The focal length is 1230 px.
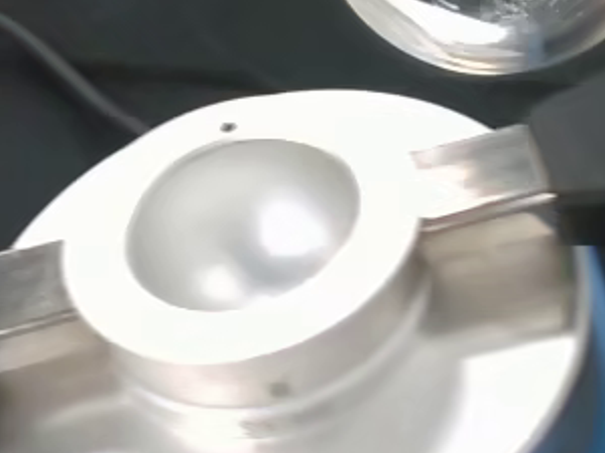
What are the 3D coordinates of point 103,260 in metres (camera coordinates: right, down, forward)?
(-0.042, 0.007, 0.268)

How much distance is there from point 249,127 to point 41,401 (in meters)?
0.08

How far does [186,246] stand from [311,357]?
4.9 centimetres

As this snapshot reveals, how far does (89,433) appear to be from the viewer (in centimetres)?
27.1

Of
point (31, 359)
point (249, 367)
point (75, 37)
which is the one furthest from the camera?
point (75, 37)

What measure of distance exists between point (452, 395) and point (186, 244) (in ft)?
0.23

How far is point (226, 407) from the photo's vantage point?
254 millimetres

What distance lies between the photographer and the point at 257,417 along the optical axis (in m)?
0.26

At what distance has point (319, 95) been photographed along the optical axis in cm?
31.1

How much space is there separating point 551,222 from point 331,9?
265mm

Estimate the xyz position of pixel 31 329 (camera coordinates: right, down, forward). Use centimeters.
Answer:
(-5.6, 2.1, 26.7)

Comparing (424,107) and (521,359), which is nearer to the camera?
(521,359)

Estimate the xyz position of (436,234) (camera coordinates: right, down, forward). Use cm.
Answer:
(2.8, 0.2, 26.1)

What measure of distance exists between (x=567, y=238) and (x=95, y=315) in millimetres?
100

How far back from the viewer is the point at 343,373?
0.25 metres

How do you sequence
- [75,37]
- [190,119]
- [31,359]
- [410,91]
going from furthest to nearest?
[75,37] → [410,91] → [190,119] → [31,359]

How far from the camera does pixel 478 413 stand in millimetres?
253

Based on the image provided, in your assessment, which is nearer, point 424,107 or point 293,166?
point 293,166

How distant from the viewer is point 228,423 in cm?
25.7

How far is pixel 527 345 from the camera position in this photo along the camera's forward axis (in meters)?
0.26

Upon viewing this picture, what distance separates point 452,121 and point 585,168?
58mm

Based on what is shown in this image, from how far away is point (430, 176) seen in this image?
26.9 centimetres

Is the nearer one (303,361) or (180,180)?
(303,361)
